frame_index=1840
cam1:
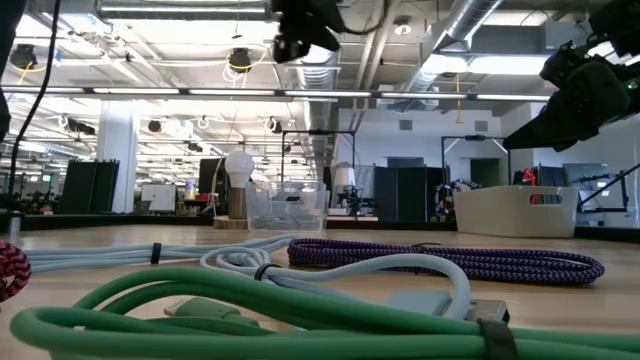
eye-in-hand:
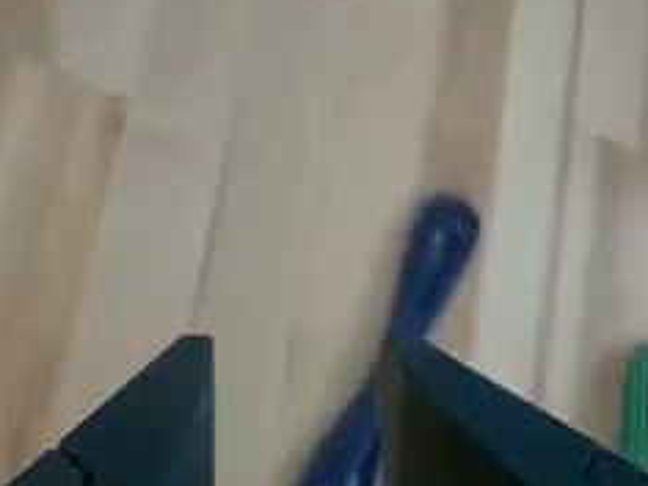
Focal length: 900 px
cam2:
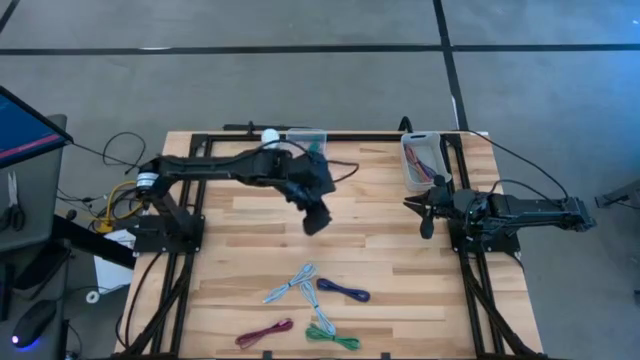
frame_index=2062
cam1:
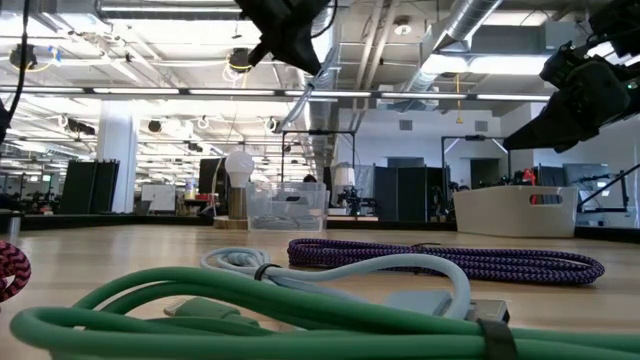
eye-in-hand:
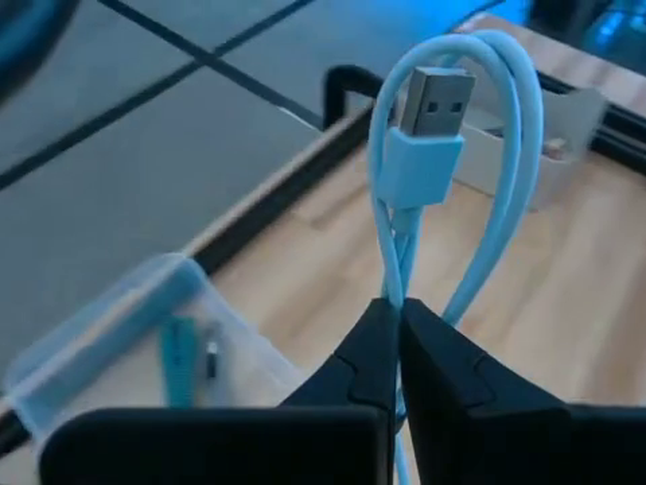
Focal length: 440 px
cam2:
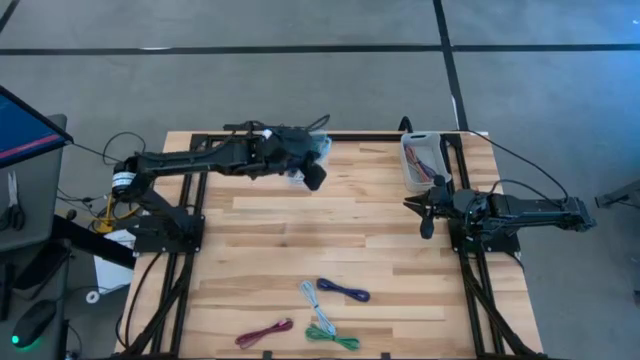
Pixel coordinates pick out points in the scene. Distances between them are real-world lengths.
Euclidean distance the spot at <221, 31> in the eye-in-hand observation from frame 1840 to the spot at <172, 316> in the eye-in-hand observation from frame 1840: 12.2 cm
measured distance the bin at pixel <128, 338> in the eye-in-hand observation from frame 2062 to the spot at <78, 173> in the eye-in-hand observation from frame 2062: 145.2 cm
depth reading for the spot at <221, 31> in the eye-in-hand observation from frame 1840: 37.3 cm
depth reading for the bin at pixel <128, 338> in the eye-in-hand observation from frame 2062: 36.7 cm
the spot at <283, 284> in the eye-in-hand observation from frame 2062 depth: 41.7 cm
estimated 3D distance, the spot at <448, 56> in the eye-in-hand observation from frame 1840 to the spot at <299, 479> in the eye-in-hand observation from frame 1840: 20.7 cm
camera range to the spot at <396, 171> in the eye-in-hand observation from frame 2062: 9.2 cm
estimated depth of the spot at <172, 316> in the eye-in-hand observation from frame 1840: 34.4 cm
